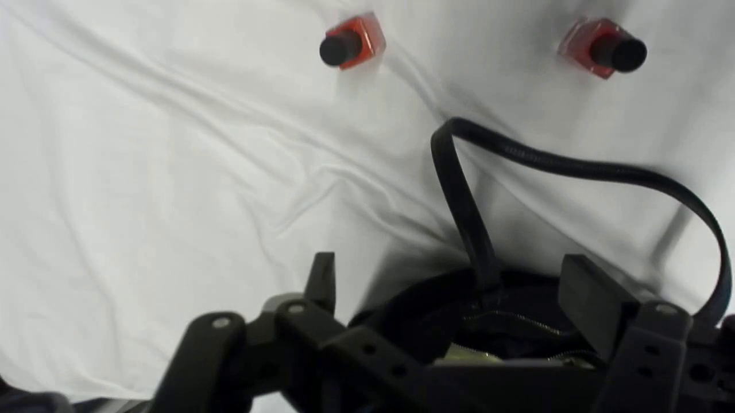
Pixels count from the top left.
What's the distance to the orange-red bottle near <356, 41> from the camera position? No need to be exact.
11 in.
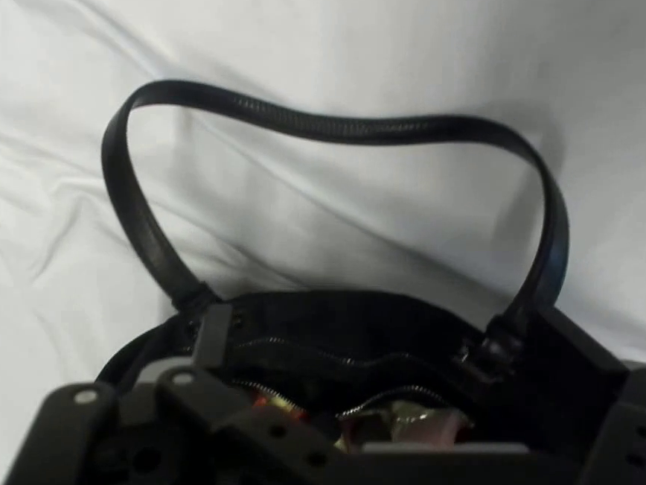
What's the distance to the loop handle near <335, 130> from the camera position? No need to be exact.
12 in.
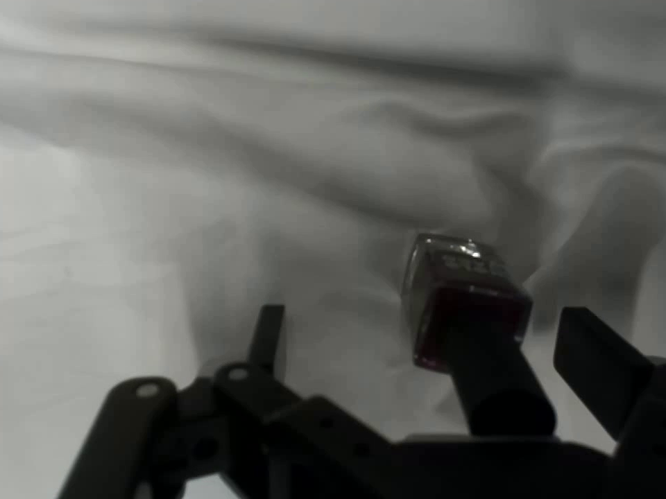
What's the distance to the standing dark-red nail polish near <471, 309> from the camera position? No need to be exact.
5 in.
